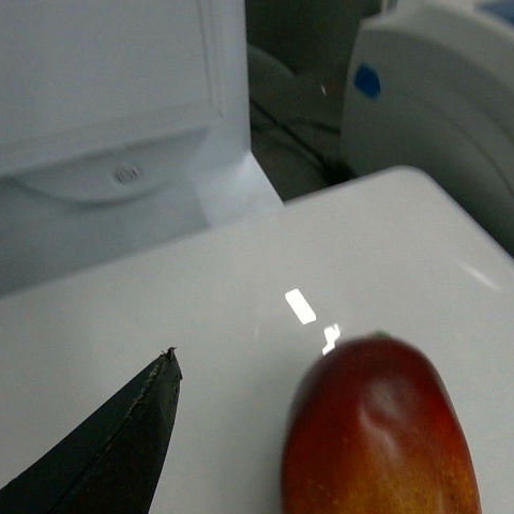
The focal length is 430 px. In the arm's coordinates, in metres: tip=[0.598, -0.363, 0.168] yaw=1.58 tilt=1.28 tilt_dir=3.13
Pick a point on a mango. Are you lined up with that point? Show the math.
Mango: pixel (381, 439)
Spot straight below the gripper: (333, 434)
Error right in the picture ≈ 0.014 m
Error up in the picture ≈ -0.002 m
Picture right, in the arm's axes = (cos(yaw), sin(yaw)) = (cos(1.58), sin(1.58)) = (-0.009, 1.000)
Picture up, in the arm's axes = (-sin(yaw), cos(yaw)) = (-1.000, -0.009)
Move = error right × picture right + error up × picture up = 0.014 × (-0.009, 1.000) + (-0.002) × (-1.000, -0.009) = (0.002, 0.014) m
Goal = tip + move = (0.598, -0.363) + (0.002, 0.014) = (0.600, -0.349) m
Length of the move = √(0.002² + 0.014²) = 0.014 m
Lined up (within 0.02 m)? 0.014 < 0.02, so yes
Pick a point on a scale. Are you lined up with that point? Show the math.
Scale: pixel (230, 301)
Spot straight below the gripper: (333, 434)
Error right in the picture ≈ -0.047 m
Error up in the picture ≈ 0.093 m
Picture right, in the arm's axes = (cos(yaw), sin(yaw)) = (cos(1.58), sin(1.58)) = (-0.009, 1.000)
Picture up, in the arm's axes = (-sin(yaw), cos(yaw)) = (-1.000, -0.009)
Move = error right × picture right + error up × picture up = -0.047 × (-0.009, 1.000) + 0.093 × (-1.000, -0.009) = (-0.093, -0.048) m
Goal = tip + move = (0.598, -0.363) + (-0.093, -0.048) = (0.505, -0.411) m
Length of the move = √((-0.093)² + (-0.048)²) = 0.105 m
Lined up (within 0.02 m)? 0.105 ≥ 0.02, so no
